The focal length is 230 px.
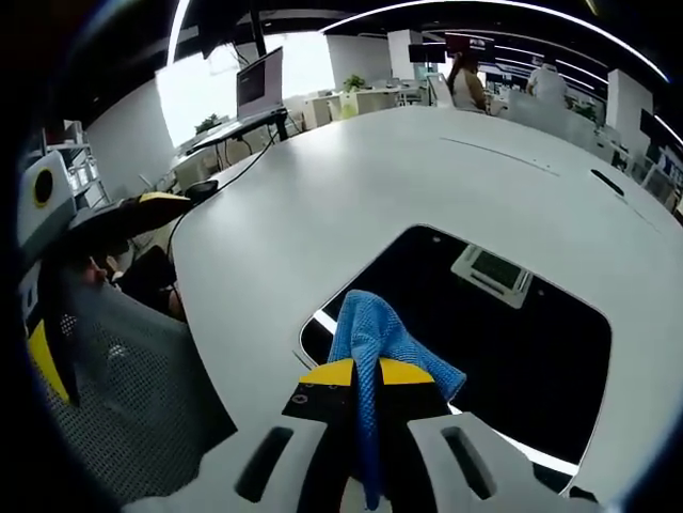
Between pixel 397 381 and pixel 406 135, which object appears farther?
pixel 406 135

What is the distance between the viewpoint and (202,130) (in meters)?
2.005

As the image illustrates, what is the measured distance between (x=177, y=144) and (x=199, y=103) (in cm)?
86.9

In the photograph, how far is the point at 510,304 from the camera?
136 mm

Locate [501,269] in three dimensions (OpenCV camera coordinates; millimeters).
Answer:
(125, 9, 160)

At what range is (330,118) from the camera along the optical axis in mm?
4024

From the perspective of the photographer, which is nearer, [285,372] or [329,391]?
[329,391]

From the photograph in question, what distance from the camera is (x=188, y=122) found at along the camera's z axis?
2.708 metres

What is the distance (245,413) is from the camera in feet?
0.370

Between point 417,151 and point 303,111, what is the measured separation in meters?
4.888

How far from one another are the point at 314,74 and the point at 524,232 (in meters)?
5.429

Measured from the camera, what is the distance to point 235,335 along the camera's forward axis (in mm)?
160

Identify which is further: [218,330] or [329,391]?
[218,330]

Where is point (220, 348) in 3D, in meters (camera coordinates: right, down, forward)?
(-0.109, 0.074, 0.152)

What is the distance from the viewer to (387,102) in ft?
11.279

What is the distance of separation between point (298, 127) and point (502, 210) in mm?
4870

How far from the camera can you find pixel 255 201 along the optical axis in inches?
12.98

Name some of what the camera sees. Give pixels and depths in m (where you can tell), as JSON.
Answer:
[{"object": "monitor", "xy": [259, 81], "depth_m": 0.605}, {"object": "mesh chair", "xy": [117, 417]}, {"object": "ceiling vent", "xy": [493, 269], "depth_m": 0.162}, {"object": "blue cleaning cloth", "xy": [374, 337], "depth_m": 0.112}, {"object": "dark rectangular mirror", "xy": [502, 331]}]
